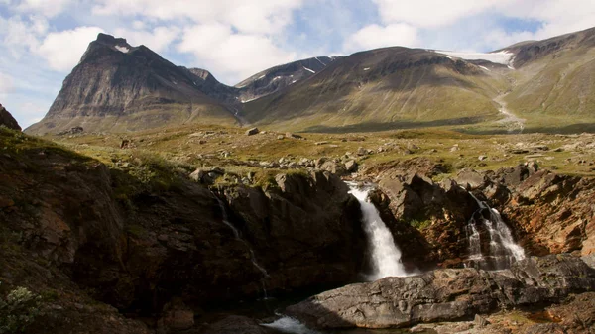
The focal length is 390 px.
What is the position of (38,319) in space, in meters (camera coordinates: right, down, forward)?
(-8.80, 5.18, 13.35)

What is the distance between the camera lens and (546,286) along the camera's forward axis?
26.7m

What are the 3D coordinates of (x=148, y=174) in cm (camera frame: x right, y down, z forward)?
(-1059, 56, 2792)

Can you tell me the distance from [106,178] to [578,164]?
52.8 metres

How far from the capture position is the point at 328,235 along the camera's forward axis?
3500cm

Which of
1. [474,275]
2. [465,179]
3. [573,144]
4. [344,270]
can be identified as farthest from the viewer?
[573,144]

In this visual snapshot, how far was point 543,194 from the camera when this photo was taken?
40.2 metres

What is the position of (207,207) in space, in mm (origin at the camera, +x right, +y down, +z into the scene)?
(-6735, 3051, 29531)

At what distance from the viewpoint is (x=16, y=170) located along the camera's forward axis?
1925 cm

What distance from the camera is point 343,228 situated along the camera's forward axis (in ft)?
120

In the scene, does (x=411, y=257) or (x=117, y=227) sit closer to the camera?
(x=117, y=227)

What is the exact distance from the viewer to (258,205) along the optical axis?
3161 cm

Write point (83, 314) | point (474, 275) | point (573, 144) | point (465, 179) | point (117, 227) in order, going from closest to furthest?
point (83, 314), point (117, 227), point (474, 275), point (465, 179), point (573, 144)

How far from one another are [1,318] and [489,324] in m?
23.6

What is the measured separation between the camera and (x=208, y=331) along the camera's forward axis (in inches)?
877

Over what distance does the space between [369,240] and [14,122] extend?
30073 mm

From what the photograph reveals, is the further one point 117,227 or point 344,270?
point 344,270

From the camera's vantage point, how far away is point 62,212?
19.2m

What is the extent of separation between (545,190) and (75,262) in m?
42.1

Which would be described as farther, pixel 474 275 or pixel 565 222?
pixel 565 222

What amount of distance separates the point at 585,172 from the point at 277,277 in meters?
35.7

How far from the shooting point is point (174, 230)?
1041 inches

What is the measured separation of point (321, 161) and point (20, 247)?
163ft
